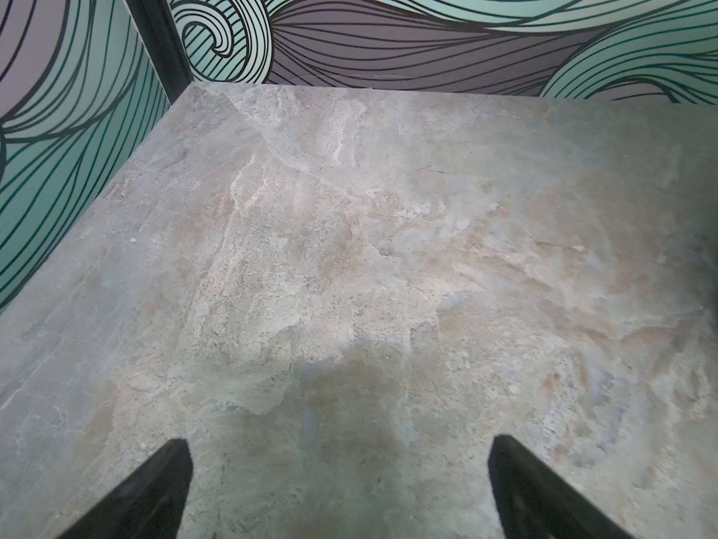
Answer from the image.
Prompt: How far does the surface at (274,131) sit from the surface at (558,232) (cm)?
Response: 27.5

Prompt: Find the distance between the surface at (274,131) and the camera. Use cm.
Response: 31.6

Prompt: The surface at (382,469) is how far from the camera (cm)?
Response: 14.7

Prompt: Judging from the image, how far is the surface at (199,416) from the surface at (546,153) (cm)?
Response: 34.1

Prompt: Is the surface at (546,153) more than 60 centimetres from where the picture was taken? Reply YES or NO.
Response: NO

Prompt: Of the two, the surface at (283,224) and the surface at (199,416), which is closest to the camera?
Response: surface at (199,416)

